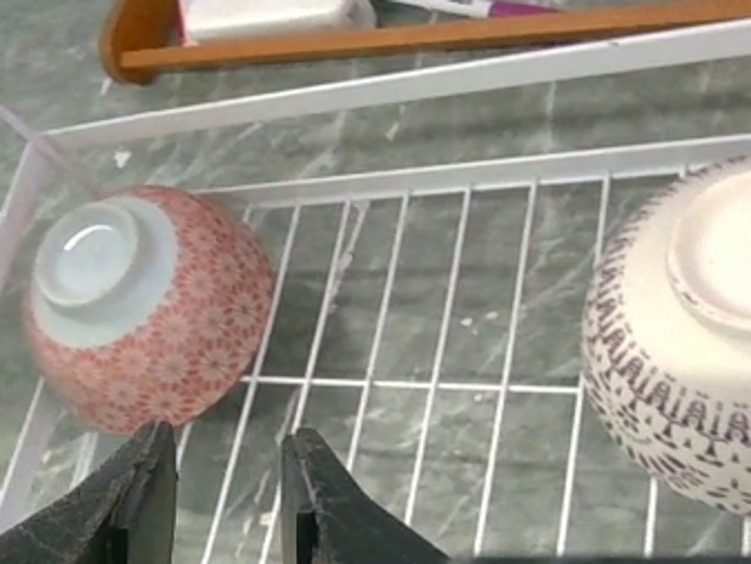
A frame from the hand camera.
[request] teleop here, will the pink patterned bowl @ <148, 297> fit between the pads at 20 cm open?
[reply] Yes.
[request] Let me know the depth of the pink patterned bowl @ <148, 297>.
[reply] Close to 13.5 in.
